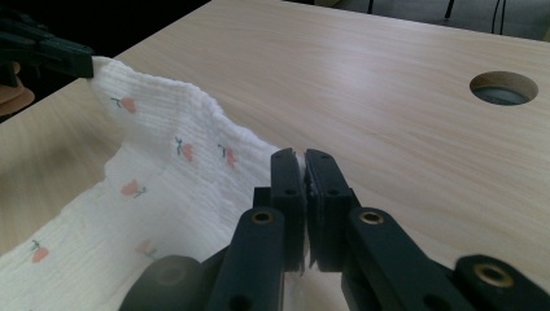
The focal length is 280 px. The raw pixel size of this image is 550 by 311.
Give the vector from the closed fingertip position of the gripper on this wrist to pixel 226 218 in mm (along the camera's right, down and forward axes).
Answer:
(-45, 41, 99)

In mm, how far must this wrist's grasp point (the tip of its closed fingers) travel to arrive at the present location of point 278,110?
203

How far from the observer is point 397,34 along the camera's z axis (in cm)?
34.9

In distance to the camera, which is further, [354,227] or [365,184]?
[365,184]

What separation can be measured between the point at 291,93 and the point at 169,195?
0.170 metres

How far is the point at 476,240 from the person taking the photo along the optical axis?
177mm

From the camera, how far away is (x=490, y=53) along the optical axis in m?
0.286

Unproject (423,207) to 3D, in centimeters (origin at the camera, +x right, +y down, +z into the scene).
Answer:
(10.6, 3.8, 19.9)

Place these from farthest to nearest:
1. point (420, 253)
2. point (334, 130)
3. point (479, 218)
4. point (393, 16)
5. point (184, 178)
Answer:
1. point (393, 16)
2. point (334, 130)
3. point (184, 178)
4. point (479, 218)
5. point (420, 253)

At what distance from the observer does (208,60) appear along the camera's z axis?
1.398 ft

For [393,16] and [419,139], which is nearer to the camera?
[419,139]

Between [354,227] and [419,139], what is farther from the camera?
[419,139]

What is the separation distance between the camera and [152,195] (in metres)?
0.262

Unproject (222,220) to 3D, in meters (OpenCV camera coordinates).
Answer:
(-0.039, 0.050, 0.214)

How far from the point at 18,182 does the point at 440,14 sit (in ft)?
6.065

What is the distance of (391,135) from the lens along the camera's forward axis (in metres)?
0.249

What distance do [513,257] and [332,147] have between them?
0.471ft

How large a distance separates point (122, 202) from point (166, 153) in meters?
0.067

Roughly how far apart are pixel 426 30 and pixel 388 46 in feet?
0.168

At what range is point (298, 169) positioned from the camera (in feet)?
0.301

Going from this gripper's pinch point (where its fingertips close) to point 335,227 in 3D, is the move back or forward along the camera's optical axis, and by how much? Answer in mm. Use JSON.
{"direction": "back", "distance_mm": 35}

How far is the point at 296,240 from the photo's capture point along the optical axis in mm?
79

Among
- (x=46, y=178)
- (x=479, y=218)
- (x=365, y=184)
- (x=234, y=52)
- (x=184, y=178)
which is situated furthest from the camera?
(x=234, y=52)

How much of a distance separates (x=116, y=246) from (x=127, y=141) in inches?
4.67

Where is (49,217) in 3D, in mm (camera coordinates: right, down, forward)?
(-229, 63, 285)

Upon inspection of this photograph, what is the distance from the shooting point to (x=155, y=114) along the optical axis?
238 mm

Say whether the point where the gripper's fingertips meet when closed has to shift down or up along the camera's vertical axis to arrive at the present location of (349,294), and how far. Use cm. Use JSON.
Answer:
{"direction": "down", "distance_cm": 2.9}
